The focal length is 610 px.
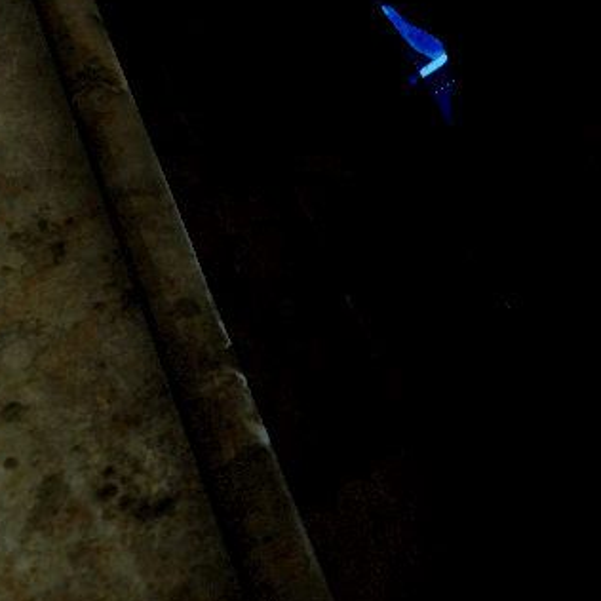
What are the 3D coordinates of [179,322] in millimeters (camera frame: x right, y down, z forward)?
(-176, 30, 843)

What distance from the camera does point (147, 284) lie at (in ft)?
2.83

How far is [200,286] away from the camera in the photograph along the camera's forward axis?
88 cm

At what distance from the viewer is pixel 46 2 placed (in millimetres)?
991

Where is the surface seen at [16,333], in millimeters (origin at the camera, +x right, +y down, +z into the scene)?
(-412, 47, 838)

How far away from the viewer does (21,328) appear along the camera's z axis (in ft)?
2.76

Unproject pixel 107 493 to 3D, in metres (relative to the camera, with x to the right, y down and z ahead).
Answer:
(-0.26, 0.25, 0.79)

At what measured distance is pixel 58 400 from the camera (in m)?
0.82

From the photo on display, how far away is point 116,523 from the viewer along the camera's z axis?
2.57 feet

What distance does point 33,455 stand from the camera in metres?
0.79

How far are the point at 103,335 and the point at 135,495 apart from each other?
0.23 m

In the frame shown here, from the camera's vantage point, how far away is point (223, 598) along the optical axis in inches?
30.6

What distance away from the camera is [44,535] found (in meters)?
0.77
